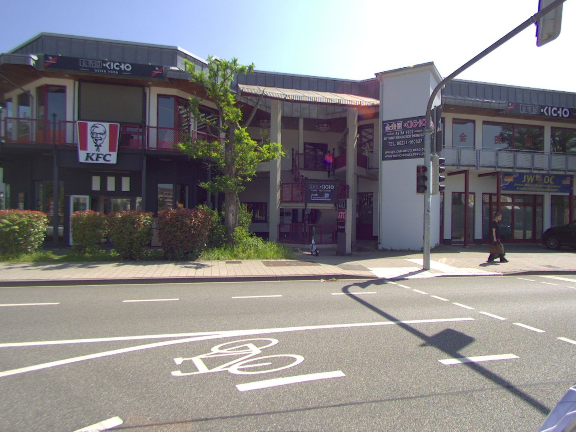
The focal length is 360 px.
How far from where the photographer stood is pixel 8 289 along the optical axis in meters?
7.35

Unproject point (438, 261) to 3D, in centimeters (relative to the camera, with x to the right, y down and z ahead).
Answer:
(499, 146, 1180)

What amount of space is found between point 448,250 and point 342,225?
4.99 metres

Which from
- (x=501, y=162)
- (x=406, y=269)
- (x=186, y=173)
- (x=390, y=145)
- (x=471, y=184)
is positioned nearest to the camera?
(x=406, y=269)

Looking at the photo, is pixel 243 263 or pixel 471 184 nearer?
pixel 243 263

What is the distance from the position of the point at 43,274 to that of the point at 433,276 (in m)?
9.74

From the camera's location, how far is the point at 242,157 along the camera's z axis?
12.3 metres

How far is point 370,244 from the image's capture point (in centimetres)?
1779

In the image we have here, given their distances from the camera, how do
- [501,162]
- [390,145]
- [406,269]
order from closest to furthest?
1. [406,269]
2. [390,145]
3. [501,162]

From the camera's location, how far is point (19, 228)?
10440 millimetres

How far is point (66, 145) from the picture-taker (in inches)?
617

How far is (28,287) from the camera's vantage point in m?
7.66

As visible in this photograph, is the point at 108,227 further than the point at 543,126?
No

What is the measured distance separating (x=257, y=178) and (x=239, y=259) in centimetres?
1266

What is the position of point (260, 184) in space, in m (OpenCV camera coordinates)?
(-1.84, -2.01, 23.70)

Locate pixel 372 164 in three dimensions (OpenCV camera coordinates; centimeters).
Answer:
(459, -268, 1931)

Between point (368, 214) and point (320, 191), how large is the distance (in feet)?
19.1

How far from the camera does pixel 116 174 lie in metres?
16.0

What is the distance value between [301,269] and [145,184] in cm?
859

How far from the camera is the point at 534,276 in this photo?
9.94 metres

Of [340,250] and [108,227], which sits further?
[340,250]

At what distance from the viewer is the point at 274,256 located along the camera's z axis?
11.8 metres

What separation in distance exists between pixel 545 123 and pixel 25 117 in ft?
91.0
